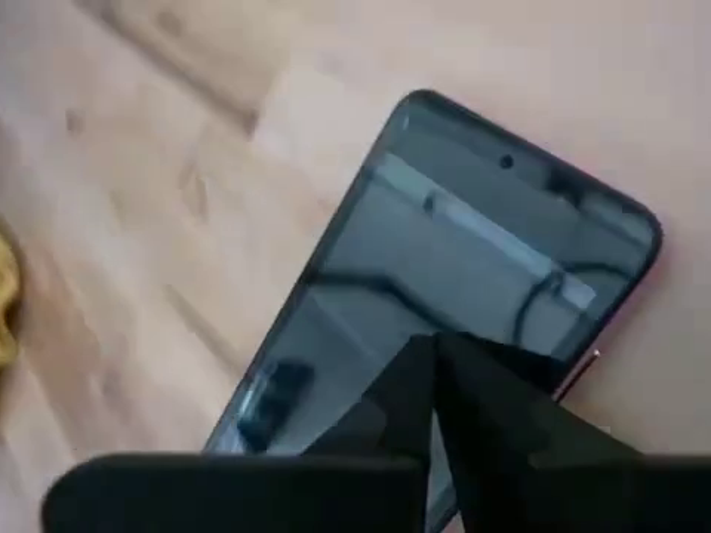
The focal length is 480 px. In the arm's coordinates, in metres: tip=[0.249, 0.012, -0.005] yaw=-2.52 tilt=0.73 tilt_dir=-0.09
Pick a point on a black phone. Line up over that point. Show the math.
Black phone: at (505, 253)
Going straight down, the gripper lands at: (455, 347)
Error right in the picture ≈ 0.016 m
Error up in the picture ≈ 0.022 m
Picture right, in the arm's axes = (cos(yaw), sin(yaw)) = (cos(-2.52), sin(-2.52)) = (-0.813, -0.582)
Picture up, in the arm's axes = (-sin(yaw), cos(yaw)) = (0.582, -0.813)
Move = error right × picture right + error up × picture up = 0.016 × (-0.813, -0.582) + 0.022 × (0.582, -0.813) = (0.000, -0.027) m
New position = tip + move = (0.249, 0.012) + (0.000, -0.027) = (0.249, -0.015) m
Length of the move = √(0.000² + (-0.027)²) = 0.027 m
Lined up already (within 0.02 m)? 0.027 ≥ 0.02, so no
